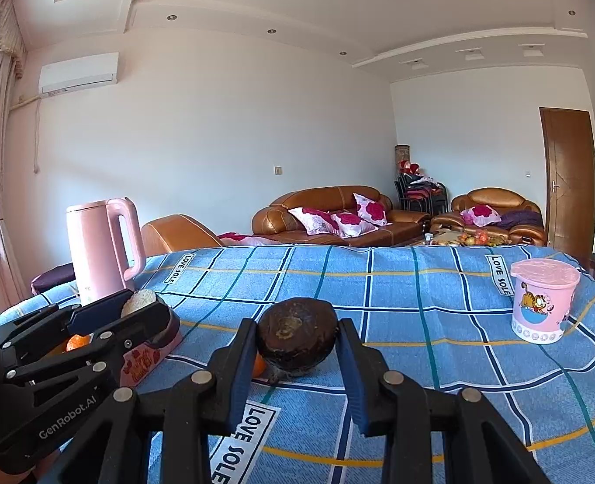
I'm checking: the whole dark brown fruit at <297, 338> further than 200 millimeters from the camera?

no

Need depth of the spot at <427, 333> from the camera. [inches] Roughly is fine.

11 inches

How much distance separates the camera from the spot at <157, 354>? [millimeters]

269 millimeters

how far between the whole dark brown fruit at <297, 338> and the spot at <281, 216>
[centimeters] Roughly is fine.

253 centimeters

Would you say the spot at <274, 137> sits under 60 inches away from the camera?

no

